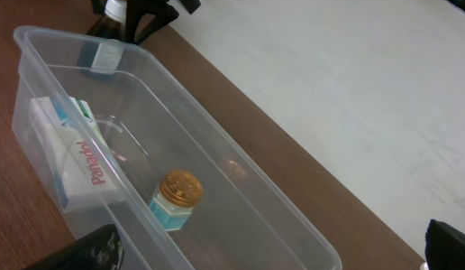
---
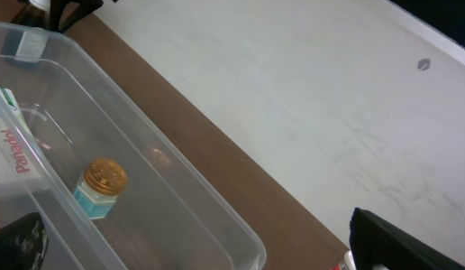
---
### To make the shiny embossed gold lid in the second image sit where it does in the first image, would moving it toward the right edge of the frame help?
yes

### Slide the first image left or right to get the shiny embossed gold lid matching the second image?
left

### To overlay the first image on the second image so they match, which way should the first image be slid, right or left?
left

